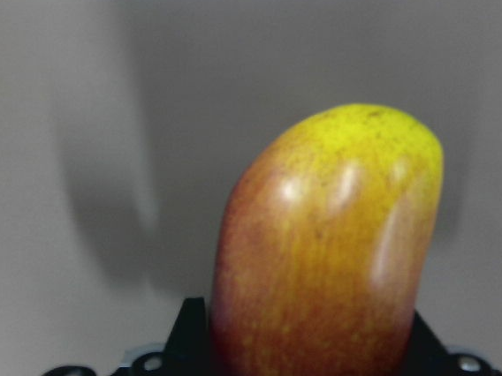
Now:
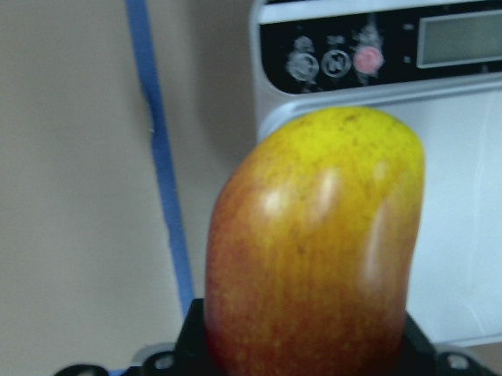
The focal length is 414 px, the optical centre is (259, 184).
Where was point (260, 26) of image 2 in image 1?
out of view
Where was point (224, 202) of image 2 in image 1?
moved
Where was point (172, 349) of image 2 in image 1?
on the gripper
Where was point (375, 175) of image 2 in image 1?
moved
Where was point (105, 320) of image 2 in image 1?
out of view
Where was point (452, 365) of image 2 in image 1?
on the gripper
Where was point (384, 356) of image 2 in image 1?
moved
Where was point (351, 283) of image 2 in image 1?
moved
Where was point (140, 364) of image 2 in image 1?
on the gripper
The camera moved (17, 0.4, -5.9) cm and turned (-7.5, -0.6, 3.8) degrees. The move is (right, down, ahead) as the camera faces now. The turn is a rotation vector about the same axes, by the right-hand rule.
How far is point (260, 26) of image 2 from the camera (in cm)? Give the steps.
In image 1: out of view, so can't triangulate
Depth by eye ≈ 18.2 cm
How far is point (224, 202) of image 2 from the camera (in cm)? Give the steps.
In image 1: it moved, so can't triangulate
Depth by eye ≈ 12.7 cm
